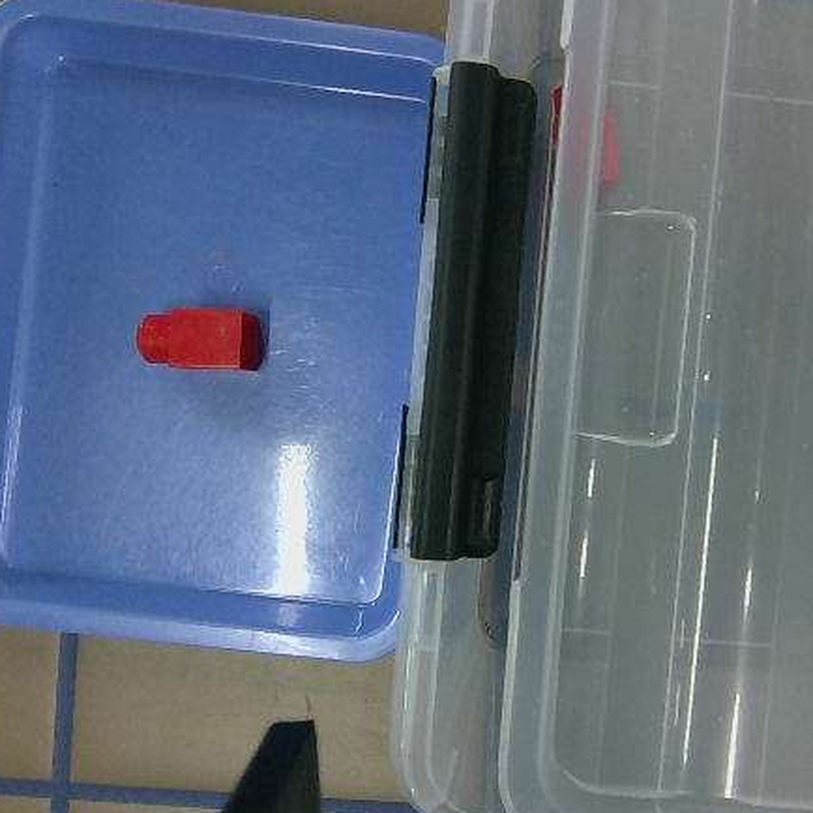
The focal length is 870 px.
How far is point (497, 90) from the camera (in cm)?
31.3
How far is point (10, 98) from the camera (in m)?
0.462
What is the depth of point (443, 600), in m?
0.312
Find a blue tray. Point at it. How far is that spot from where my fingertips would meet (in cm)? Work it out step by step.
Where the fingertips would meet: pixel (586, 728), depth ≈ 16.0 cm
Blue tray: pixel (167, 156), depth ≈ 47.8 cm
Forward = object depth − fingertip depth = 47.8 − 16.0 = 31.8 cm
Right of the fingertips ≈ -20.8 cm
Down from the fingertips ≈ -20.0 cm
Total distance = √(forward² + right² + down²) = √(31.8² + (-20.8)² + (-20.0)²) = 42.9 cm
